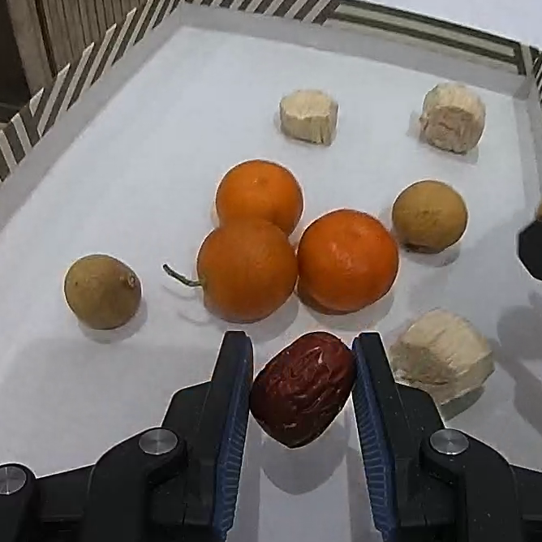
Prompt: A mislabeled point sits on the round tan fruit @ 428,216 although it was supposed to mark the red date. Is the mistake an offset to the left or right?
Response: right

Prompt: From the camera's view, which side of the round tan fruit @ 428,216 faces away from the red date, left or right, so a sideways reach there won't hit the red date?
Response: right

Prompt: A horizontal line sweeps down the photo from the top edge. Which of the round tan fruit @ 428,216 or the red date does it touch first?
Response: the round tan fruit

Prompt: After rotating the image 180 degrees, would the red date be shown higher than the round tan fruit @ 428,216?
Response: yes

